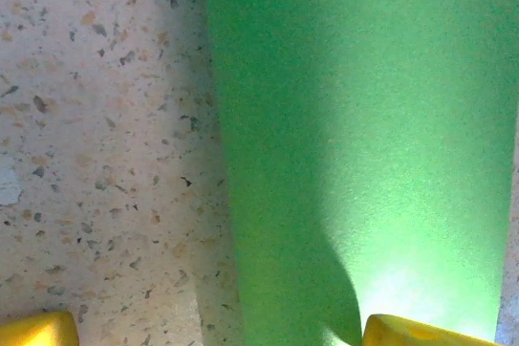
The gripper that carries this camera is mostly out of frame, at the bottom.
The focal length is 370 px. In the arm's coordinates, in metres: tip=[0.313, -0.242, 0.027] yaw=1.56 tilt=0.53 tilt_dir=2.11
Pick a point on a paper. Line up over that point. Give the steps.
Paper: pixel (366, 140)
Spot straight below the gripper: (192, 304)
Offset right in the image ≈ 0.035 m
Offset up in the image ≈ 0.047 m
Image right, in the arm's axes = (cos(yaw), sin(yaw)) = (cos(1.56), sin(1.56)) = (0.011, 1.000)
Image up, in the arm's axes = (-sin(yaw), cos(yaw)) = (-1.000, 0.011)
Move = offset right × image right + offset up × image up = 0.035 × (0.011, 1.000) + 0.047 × (-1.000, 0.011) = (-0.047, 0.036) m
Goal = tip + move = (0.313, -0.242) + (-0.047, 0.036) = (0.266, -0.206) m
Length of the move = √((-0.047)² + 0.036²) = 0.059 m
Lined up to begin with (within 0.02 m)? 0.059 ≥ 0.02, so no
